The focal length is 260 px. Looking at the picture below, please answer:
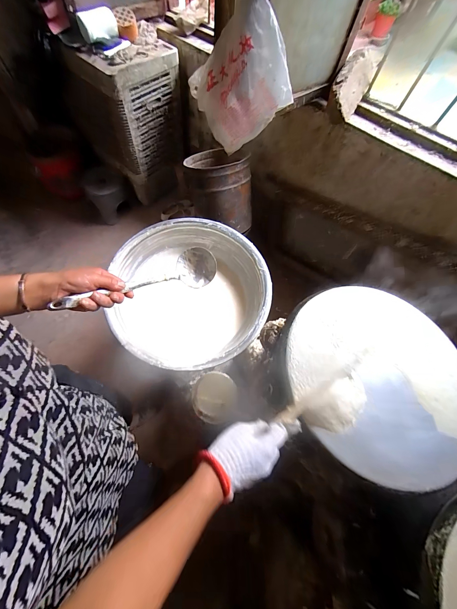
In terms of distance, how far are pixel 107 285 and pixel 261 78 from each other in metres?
0.683

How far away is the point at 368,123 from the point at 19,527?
4.303 feet

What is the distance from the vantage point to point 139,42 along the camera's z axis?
1.211 metres

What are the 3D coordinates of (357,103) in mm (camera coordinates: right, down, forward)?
(500, -791, 915)

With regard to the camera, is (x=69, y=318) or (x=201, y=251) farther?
(x=69, y=318)

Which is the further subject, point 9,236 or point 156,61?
point 9,236

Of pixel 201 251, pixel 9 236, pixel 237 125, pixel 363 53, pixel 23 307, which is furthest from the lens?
pixel 9 236

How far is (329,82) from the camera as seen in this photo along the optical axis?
843 mm

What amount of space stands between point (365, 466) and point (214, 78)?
98.7 cm

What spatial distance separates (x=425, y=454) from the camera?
1.678 feet

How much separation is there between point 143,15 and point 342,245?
6.127ft

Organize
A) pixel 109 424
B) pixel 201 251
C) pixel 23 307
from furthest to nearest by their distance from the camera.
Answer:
pixel 201 251 > pixel 109 424 > pixel 23 307

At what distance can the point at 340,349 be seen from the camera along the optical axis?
0.563 meters

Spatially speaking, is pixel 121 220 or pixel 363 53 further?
pixel 121 220

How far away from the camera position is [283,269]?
163.7cm

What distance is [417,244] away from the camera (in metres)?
1.047

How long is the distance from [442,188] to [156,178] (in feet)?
4.944

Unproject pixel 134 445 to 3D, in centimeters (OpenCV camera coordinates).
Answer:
(-17.7, 25.0, 52.1)

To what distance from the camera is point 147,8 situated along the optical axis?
4.259 ft

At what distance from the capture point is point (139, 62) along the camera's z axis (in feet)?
3.688

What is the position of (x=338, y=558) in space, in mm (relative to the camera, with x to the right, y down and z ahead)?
(258, 584, 729)

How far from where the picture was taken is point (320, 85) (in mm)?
846

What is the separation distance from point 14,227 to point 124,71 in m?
1.495
